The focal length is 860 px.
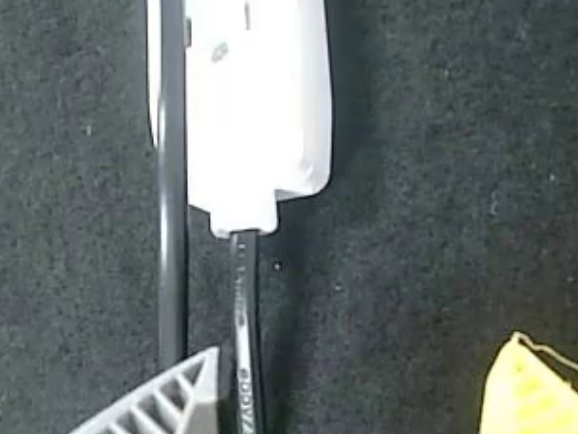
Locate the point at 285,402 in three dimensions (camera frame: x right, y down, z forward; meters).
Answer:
(-0.001, 0.034, 0.155)

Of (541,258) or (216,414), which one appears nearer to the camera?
(216,414)

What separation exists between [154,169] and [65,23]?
4.4 cm

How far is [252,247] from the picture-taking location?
0.151m

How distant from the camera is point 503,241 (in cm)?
14.8

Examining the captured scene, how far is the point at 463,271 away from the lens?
150 millimetres

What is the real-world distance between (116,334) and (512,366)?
0.083 m

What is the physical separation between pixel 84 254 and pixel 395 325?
6.7 centimetres

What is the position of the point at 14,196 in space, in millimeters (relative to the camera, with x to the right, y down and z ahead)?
(-60, -5, 187)

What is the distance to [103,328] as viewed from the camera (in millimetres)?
172

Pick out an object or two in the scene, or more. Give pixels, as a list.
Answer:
- black cord [245,362]

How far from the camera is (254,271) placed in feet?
0.495

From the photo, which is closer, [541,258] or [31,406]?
[541,258]

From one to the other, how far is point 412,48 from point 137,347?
7.8 cm

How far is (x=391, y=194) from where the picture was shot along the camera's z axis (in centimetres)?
15.7

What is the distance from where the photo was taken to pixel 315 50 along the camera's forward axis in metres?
0.156

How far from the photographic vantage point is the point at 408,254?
15.3 cm

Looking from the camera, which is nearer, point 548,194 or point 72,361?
point 548,194
